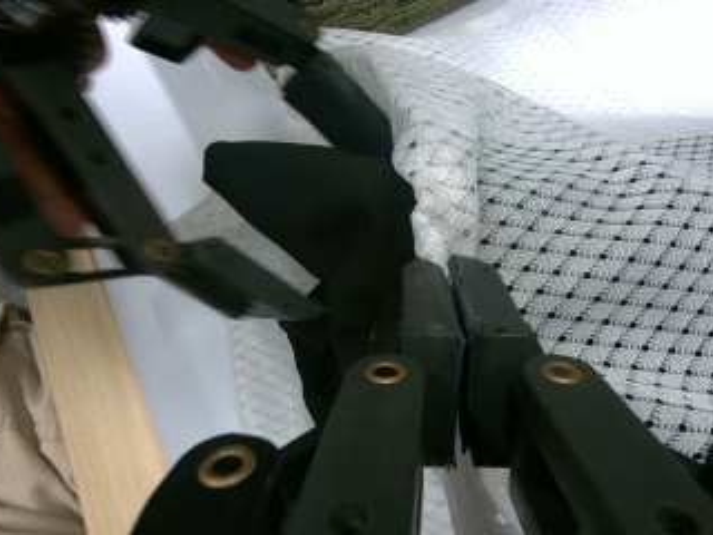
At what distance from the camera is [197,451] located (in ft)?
0.207

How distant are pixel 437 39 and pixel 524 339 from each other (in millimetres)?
259

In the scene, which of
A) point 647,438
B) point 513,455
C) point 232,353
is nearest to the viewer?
point 647,438

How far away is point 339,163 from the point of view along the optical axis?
0.165m

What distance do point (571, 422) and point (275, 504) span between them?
0.038m

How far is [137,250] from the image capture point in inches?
4.84

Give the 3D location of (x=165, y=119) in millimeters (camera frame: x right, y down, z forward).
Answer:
(-108, -85, 289)

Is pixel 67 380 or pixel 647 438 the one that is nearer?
pixel 647 438

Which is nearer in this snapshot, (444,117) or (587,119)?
(444,117)

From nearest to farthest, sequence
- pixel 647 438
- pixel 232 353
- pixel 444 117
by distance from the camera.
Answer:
pixel 647 438, pixel 444 117, pixel 232 353

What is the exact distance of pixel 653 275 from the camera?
172 mm

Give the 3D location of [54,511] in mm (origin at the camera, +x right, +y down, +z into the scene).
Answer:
(-144, 117, 246)

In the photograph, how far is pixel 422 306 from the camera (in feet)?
0.285

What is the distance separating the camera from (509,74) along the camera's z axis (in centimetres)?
27.0

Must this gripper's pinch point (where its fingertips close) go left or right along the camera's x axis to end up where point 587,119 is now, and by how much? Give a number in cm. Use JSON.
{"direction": "right", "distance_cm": 10.5}

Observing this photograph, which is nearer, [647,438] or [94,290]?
[647,438]

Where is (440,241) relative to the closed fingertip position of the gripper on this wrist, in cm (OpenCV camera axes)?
(0.5, -1.4, 2.9)

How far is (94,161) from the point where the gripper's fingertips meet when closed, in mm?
84

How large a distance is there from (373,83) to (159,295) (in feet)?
0.449

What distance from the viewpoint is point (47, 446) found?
26.0cm

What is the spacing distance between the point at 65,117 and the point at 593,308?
0.171 m

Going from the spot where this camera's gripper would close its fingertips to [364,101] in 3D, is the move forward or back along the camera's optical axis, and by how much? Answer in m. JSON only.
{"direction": "forward", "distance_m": 0.060}

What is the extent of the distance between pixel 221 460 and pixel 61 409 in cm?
21.0

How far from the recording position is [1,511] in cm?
24.1

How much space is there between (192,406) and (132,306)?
6.0 centimetres

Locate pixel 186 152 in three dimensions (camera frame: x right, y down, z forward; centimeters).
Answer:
(-9.2, -6.3, 27.4)

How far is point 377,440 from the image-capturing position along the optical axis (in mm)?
59
